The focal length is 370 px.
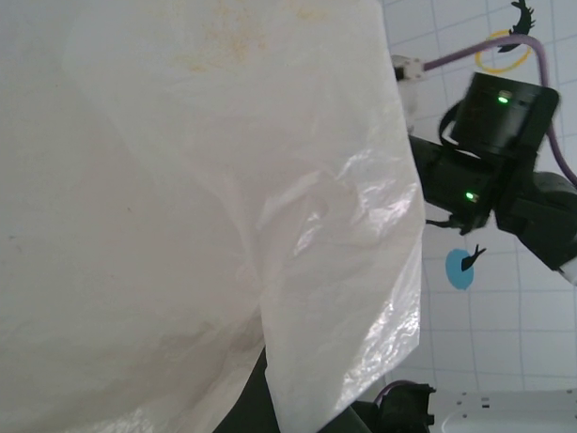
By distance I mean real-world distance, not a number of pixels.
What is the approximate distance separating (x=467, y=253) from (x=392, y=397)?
342mm

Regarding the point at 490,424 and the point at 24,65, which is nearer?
the point at 24,65

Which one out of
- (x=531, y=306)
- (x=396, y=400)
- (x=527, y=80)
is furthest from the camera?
(x=531, y=306)

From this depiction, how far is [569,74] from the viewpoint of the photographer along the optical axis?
58.6cm

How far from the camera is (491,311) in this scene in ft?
2.33

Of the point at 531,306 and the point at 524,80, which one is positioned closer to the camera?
the point at 524,80

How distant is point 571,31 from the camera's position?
57.3 centimetres

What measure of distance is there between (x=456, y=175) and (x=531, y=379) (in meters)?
0.61

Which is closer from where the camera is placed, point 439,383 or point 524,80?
point 524,80

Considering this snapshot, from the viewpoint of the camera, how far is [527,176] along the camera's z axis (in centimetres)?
30.7

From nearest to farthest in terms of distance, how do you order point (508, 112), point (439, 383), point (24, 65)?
point (24, 65)
point (508, 112)
point (439, 383)

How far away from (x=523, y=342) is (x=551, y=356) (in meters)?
0.05

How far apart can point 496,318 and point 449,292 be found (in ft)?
0.32

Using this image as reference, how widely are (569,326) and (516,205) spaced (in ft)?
1.72

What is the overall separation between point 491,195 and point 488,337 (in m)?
0.52

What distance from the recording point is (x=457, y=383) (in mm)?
767

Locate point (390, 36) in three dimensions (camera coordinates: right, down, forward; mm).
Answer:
(186, -328, 669)

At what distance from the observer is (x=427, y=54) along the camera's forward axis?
65.4cm

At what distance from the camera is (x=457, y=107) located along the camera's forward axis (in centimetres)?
33.3

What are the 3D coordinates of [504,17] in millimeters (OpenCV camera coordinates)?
(353, -326, 601)

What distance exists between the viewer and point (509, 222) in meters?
0.31

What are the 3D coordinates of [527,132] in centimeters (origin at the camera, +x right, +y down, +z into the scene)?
(19.5, -6.8, 29.9)

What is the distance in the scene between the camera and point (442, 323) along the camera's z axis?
0.75m
